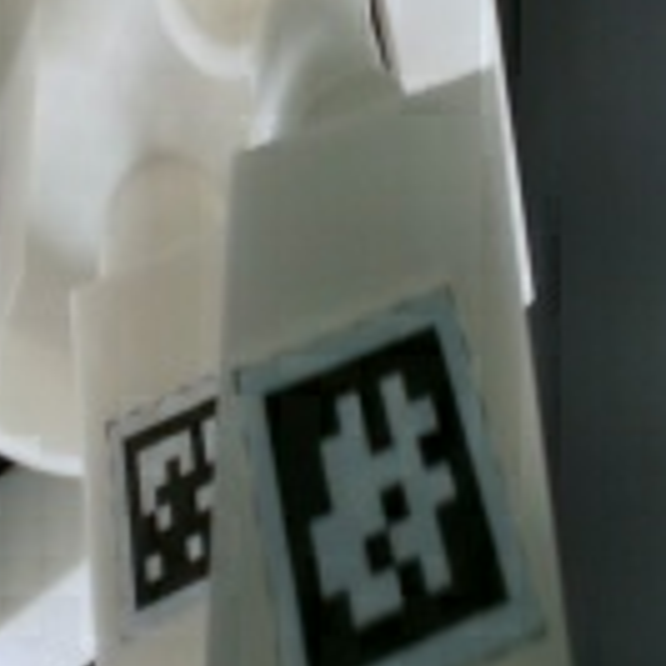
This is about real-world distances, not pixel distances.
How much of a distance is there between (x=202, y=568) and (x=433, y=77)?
0.073m

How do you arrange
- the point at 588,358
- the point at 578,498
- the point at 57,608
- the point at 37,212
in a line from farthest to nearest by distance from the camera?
the point at 578,498, the point at 588,358, the point at 57,608, the point at 37,212

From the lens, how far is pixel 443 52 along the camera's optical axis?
0.531 ft

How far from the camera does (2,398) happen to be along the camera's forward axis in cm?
17.3

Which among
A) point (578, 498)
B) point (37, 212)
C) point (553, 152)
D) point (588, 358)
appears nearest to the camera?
point (37, 212)

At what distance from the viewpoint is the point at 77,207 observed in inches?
7.10

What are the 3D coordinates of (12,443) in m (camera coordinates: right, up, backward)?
(-0.070, -0.014, -0.173)

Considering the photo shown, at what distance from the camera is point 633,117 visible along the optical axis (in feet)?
0.735

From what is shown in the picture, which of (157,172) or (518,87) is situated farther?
(518,87)

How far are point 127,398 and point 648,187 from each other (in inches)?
6.29

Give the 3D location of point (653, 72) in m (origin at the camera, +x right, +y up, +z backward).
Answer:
(0.088, 0.040, -0.219)

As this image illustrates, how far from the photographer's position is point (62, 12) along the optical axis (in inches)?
6.41

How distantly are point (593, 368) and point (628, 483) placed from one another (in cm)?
4.6

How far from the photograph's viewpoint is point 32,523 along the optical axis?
206mm

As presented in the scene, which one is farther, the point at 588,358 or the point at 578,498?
the point at 578,498

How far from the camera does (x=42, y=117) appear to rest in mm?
170

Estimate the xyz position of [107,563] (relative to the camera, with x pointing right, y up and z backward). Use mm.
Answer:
(-41, -24, -144)

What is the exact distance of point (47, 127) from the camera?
0.172 m

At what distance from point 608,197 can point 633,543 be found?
10.9cm

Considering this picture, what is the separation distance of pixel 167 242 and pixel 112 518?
39 mm

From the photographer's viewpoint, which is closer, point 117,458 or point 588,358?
point 117,458

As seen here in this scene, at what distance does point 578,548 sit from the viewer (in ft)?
0.991
